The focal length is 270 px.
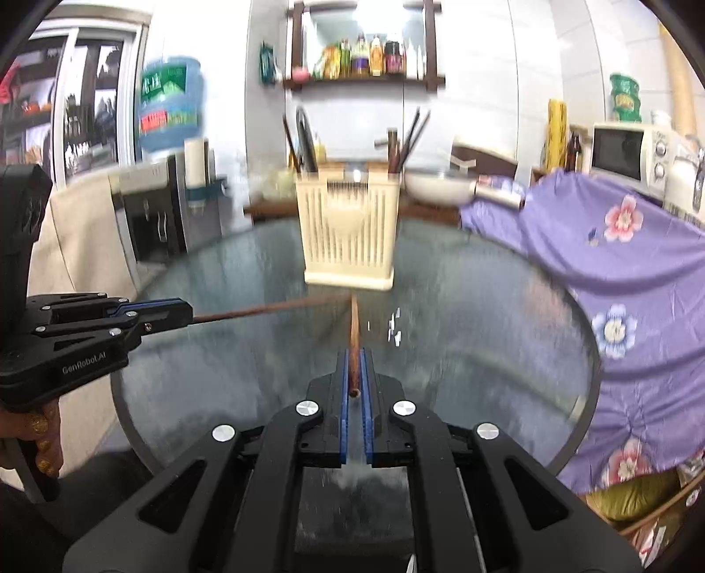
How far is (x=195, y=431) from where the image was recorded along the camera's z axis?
0.577 ft

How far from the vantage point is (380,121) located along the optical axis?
1146 mm

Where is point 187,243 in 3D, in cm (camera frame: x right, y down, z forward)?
(-61.5, -15.5, 87.5)

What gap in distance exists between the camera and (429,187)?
0.852 metres

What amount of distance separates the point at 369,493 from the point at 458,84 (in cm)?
148.7

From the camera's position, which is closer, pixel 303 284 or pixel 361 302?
pixel 361 302

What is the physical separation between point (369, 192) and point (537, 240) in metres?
0.644

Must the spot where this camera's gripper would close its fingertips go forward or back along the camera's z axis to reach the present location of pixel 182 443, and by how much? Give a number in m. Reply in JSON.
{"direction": "forward", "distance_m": 0.033}

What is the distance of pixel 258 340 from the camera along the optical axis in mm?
291

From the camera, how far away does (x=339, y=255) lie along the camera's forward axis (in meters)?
0.388

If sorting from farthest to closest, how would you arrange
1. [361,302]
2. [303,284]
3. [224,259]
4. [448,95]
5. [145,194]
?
1. [448,95]
2. [145,194]
3. [224,259]
4. [303,284]
5. [361,302]

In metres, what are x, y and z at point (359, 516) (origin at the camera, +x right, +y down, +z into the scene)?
(0.005, 0.150, 0.127)

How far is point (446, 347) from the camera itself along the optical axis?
0.912ft

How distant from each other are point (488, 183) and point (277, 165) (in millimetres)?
955

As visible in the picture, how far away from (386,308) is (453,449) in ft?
0.940

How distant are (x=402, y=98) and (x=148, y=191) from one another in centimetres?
118.3

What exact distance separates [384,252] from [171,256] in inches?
35.52

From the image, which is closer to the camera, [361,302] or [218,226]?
[361,302]

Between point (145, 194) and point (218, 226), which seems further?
point (218, 226)

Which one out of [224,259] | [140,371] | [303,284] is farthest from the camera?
[224,259]

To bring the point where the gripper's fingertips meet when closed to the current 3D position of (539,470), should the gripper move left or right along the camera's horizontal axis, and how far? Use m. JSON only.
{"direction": "right", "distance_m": 0.049}

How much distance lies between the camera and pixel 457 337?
11.50 inches

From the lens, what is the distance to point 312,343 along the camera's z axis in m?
0.288

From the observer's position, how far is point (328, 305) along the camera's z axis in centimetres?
35.5

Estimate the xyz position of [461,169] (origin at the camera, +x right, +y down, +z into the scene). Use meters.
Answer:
(0.411, -0.430, 0.889)

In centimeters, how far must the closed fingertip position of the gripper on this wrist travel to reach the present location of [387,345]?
16.4

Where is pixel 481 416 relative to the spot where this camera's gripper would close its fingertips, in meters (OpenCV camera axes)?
(0.111, 0.078, 0.066)
